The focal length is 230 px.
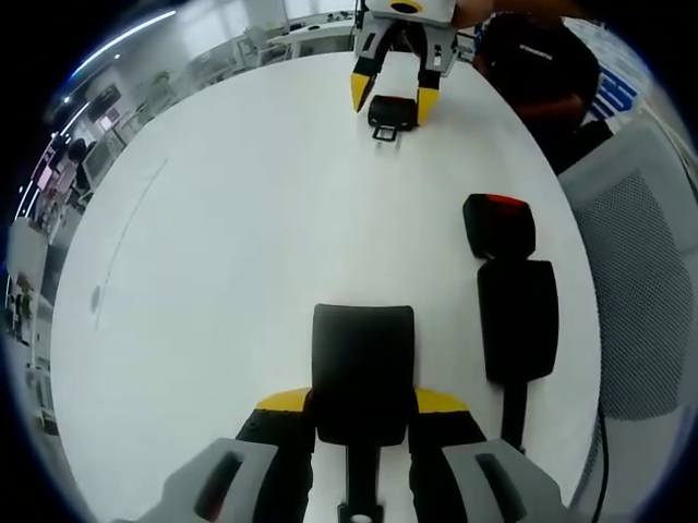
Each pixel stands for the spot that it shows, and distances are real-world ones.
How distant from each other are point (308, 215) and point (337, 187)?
1.31 inches

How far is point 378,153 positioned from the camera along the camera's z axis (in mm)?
187

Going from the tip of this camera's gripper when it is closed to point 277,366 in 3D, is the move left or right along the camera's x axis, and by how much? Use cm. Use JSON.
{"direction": "left", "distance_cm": 5.2}

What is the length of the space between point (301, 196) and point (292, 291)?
0.255 ft

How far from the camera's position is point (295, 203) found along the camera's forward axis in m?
0.169

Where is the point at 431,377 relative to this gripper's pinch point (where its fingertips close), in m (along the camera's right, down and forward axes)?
(0.040, 0.000, 0.004)

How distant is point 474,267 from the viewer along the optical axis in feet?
0.474

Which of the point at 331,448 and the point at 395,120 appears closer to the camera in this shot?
the point at 331,448

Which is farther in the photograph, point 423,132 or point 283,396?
point 423,132

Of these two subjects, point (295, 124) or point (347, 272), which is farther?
point (295, 124)

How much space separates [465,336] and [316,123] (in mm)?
247

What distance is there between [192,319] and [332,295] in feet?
0.357

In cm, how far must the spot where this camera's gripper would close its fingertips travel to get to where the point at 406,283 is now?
6.6

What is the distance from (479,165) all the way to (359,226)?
0.457ft

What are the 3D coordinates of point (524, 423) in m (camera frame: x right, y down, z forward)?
(0.110, 0.096, 0.099)

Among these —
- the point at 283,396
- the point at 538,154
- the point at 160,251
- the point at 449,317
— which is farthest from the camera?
the point at 538,154

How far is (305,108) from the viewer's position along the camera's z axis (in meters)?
0.228

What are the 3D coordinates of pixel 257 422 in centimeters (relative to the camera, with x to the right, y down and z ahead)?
(-3.8, 5.6, 7.0)

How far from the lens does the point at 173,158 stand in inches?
8.76

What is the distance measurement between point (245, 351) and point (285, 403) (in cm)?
5.9

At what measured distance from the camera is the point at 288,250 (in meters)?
0.154

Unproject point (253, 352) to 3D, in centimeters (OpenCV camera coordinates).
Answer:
(-6.5, 4.8, 13.0)

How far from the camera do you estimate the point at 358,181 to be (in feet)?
0.572

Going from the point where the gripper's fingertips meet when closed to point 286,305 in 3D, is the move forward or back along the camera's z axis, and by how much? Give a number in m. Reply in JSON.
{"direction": "forward", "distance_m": 0.024}

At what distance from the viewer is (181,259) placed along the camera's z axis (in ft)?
0.517

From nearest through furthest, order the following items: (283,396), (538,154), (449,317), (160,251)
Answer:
(283,396) < (449,317) < (160,251) < (538,154)

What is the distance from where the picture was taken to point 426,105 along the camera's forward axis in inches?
7.23
